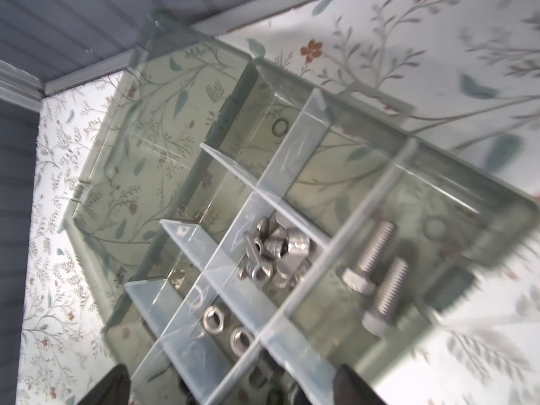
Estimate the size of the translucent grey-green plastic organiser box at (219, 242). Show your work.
Physical span ≈ 33.1 cm
Opposite edges: (110, 349), (374, 91)
Span in pixels = √((374 - 110)² + (349 - 91)²) = 369 px
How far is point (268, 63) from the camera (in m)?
0.20
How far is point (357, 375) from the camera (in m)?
0.09
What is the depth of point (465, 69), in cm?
17.6
